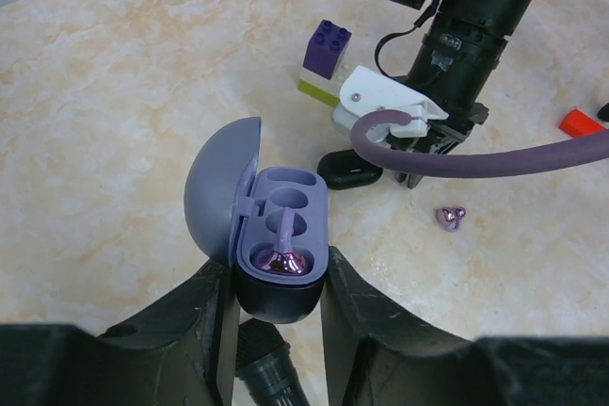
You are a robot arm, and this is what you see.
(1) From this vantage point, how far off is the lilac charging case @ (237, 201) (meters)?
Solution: 0.124
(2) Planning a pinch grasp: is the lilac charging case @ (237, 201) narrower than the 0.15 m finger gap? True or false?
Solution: true
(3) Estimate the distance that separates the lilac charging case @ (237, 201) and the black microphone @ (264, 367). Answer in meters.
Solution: 0.226
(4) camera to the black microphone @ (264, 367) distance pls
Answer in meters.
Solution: 0.311
